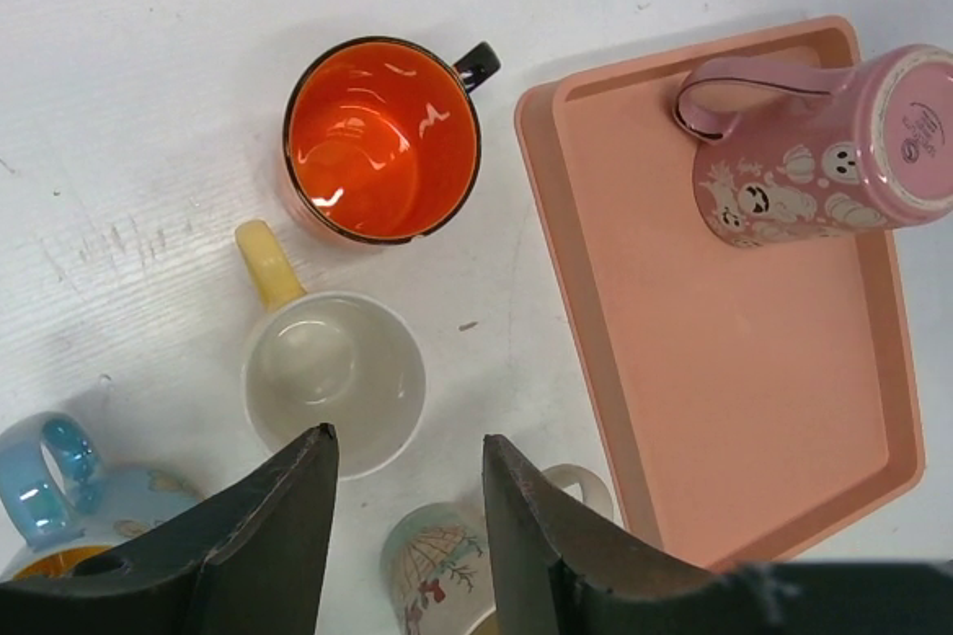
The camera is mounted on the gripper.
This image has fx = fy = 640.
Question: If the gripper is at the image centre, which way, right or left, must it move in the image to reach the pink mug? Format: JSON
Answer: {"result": "right"}

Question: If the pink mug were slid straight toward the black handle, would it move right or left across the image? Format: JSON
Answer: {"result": "left"}

